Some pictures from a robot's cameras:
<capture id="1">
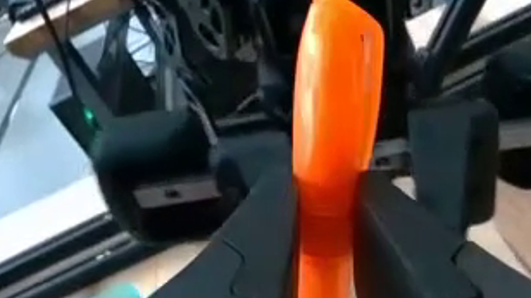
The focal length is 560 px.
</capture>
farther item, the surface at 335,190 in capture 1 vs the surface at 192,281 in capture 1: The surface at 335,190 in capture 1.
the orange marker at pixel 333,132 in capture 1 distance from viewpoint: 8.9 centimeters.
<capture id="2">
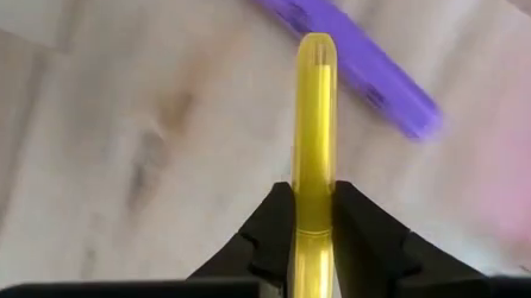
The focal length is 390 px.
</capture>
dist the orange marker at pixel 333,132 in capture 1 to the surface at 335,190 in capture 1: 1.0 centimeters.
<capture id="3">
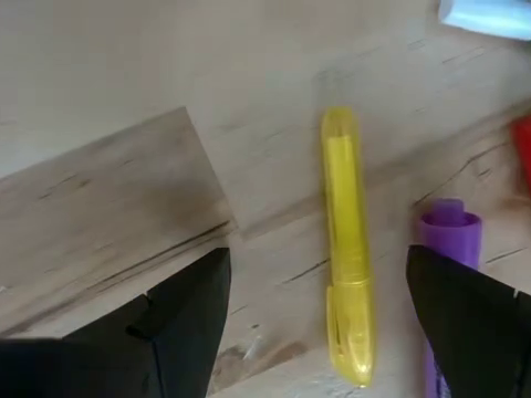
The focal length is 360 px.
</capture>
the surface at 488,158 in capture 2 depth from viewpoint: 18.2 centimeters.
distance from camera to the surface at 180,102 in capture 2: 14.1 centimeters.
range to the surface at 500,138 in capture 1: 20.5 centimeters.
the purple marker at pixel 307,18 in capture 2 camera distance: 13.9 centimeters.
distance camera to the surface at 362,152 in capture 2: 16.5 centimeters.
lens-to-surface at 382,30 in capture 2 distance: 15.2 centimeters.
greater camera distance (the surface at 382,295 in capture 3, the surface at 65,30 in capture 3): The surface at 382,295 in capture 3.
